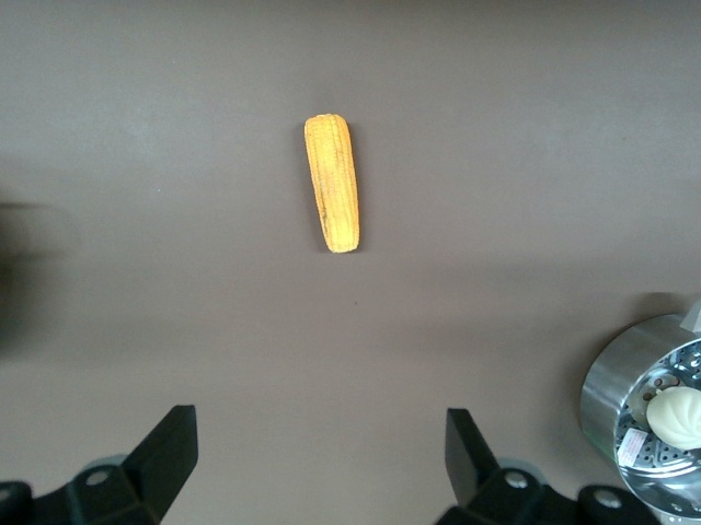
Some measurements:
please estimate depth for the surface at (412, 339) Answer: About 55.0cm.
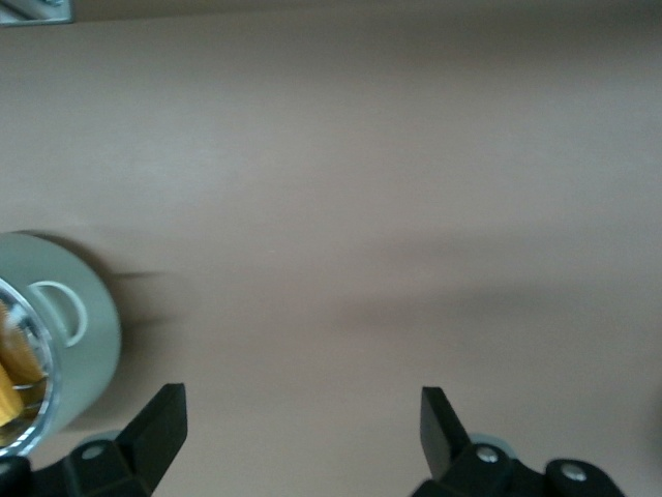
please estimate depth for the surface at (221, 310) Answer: About 52.4cm.
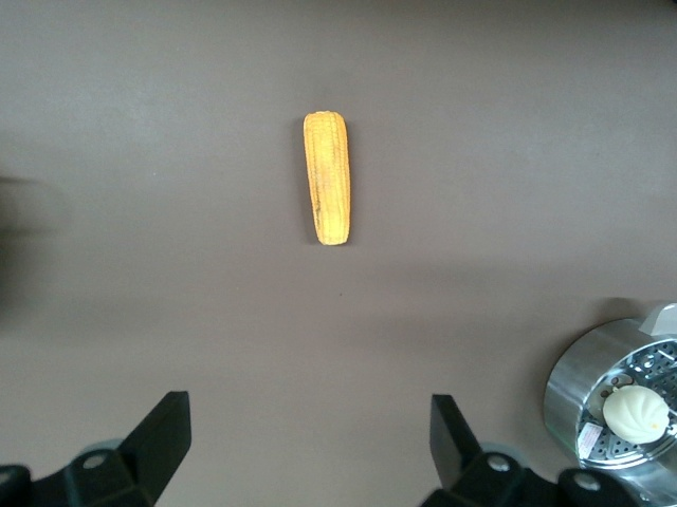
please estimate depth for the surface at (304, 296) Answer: About 53.9cm.
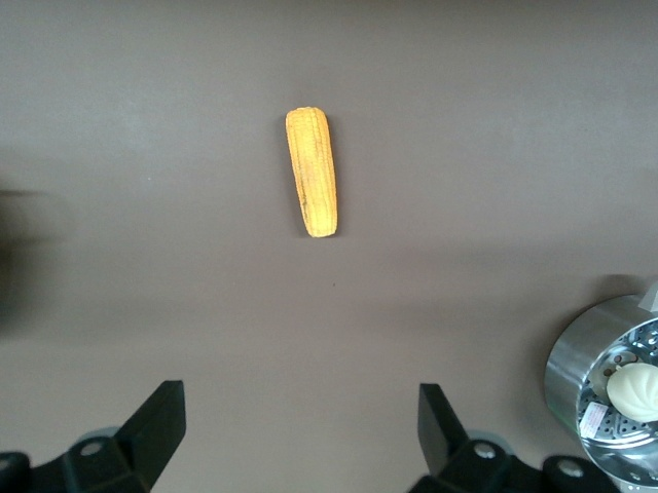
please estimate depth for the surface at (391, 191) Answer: About 51.6cm.
